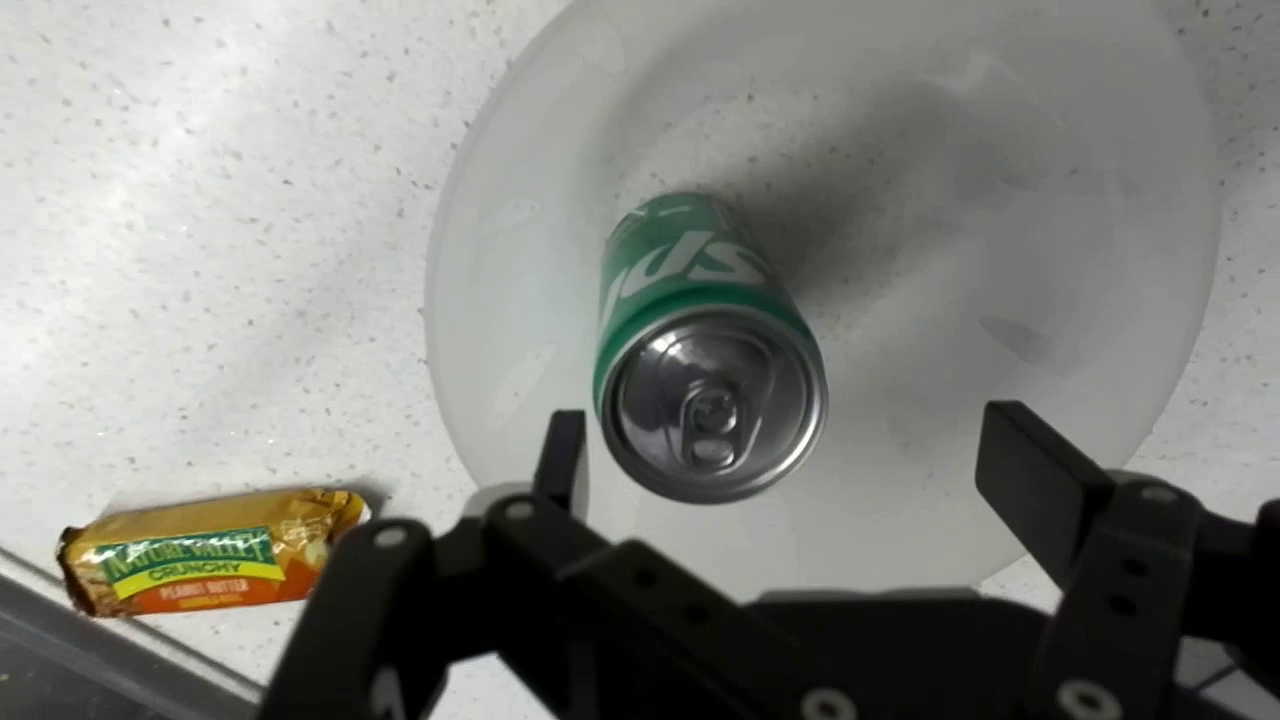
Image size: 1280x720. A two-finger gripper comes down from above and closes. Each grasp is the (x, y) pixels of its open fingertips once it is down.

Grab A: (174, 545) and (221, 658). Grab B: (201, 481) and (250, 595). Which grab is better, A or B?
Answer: B

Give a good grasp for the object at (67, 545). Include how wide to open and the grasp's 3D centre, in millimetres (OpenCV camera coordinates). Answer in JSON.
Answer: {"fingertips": [[158, 452], [269, 620]], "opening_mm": 85, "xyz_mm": [-168, 71, 288]}

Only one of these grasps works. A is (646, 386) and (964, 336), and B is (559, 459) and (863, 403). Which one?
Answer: B

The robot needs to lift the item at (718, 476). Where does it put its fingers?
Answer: [[560, 390], [839, 310]]

